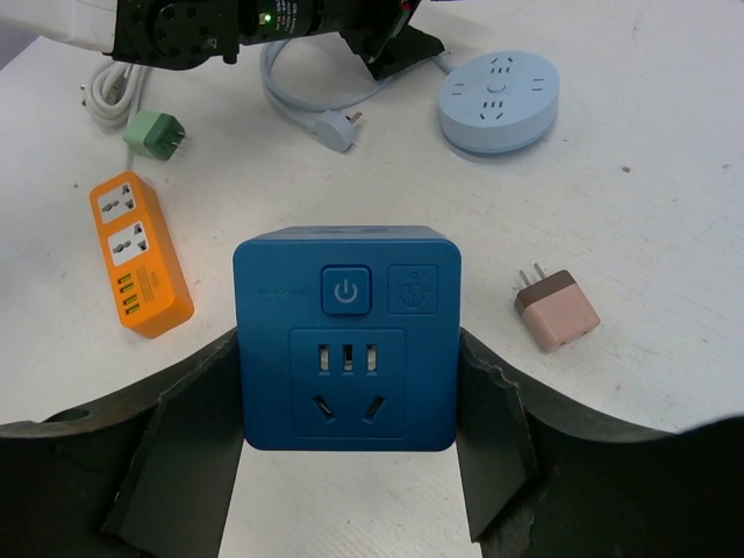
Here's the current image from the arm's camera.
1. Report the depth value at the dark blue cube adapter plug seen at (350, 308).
approx. 11.6cm
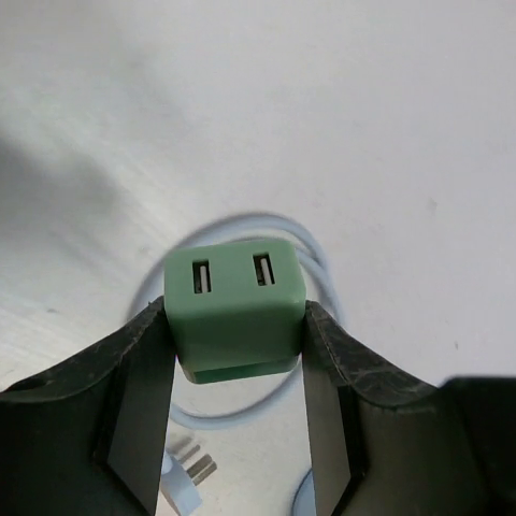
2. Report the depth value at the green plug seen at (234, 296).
approx. 12.0cm
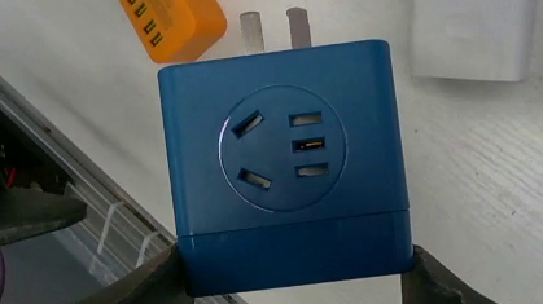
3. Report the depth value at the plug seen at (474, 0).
approx. 23.0cm
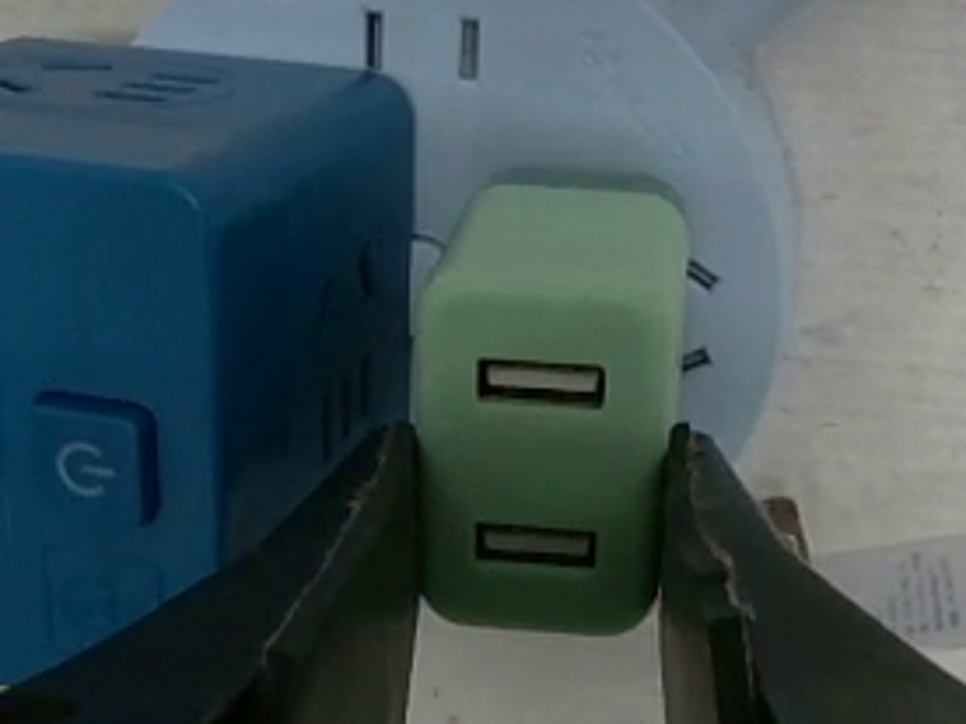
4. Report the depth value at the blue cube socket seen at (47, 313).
approx. 12.8cm
